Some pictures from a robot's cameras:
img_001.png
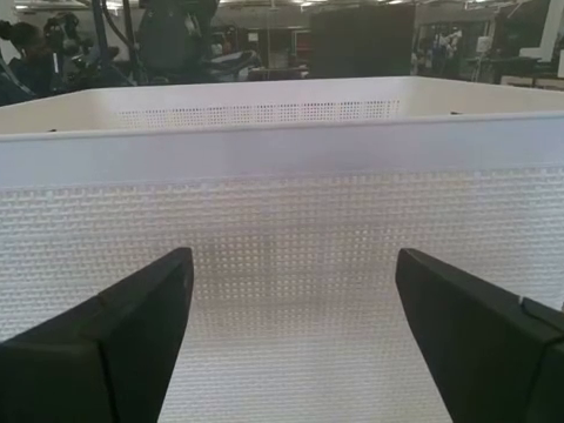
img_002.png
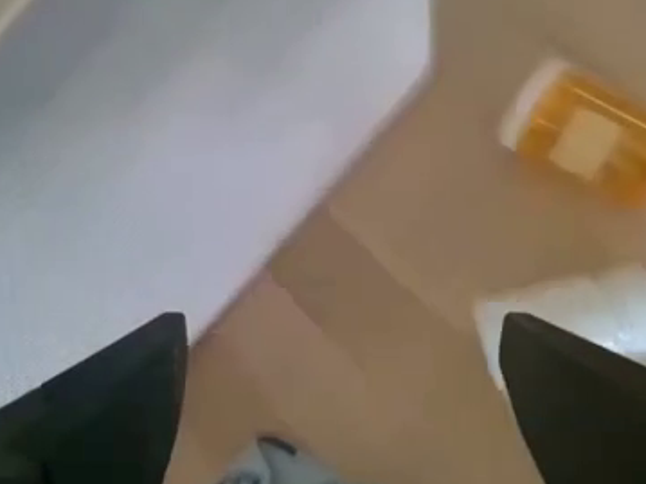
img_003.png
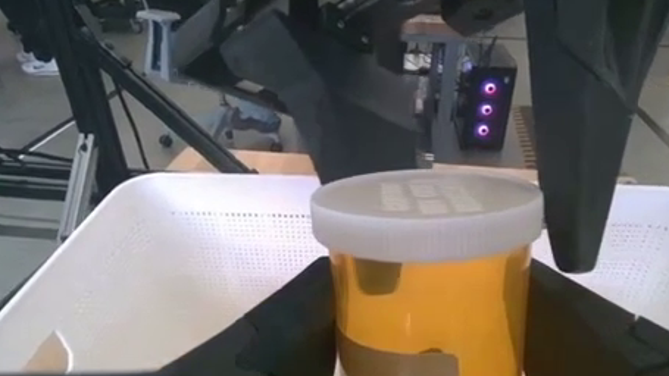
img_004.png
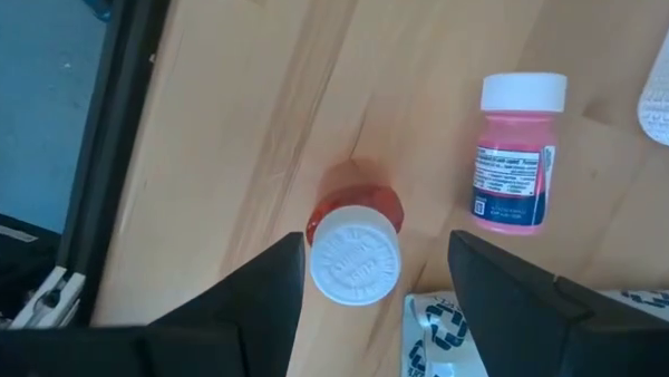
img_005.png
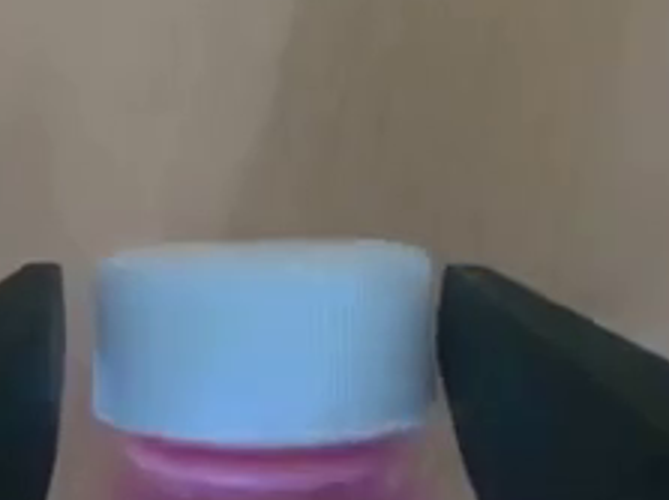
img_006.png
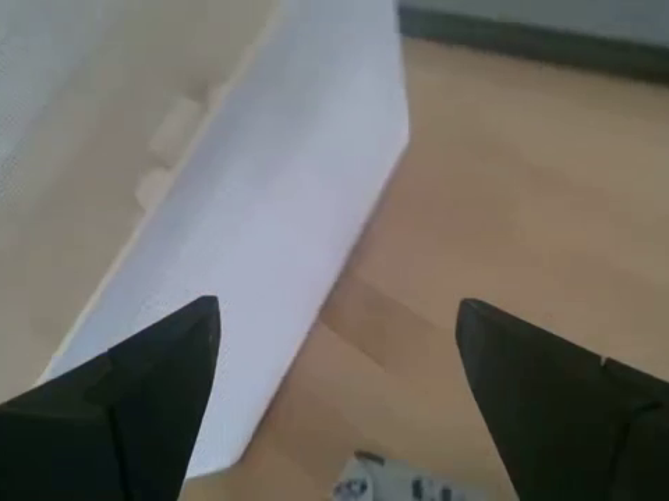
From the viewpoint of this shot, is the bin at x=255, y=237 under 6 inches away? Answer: No.
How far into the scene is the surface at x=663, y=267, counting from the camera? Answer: 12.0 inches.
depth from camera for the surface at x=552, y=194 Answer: 13.6 inches.
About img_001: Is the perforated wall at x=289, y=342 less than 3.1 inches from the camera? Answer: No.
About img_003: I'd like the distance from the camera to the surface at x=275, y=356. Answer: 2.6 inches.
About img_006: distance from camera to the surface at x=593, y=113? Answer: 14.2 inches.
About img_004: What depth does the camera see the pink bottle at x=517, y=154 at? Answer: 6.8 inches.
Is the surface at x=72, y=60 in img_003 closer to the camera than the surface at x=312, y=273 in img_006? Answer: No.
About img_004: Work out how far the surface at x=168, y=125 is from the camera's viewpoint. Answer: 8.0 inches.
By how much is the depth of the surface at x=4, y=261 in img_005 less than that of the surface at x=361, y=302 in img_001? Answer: 1.9 inches.
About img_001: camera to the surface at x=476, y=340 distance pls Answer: 3.0 inches.
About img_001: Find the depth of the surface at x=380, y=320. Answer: 6.6 inches.
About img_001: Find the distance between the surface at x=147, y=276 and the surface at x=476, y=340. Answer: 2.7 inches.
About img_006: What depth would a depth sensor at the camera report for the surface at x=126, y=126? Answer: 18.3 inches.
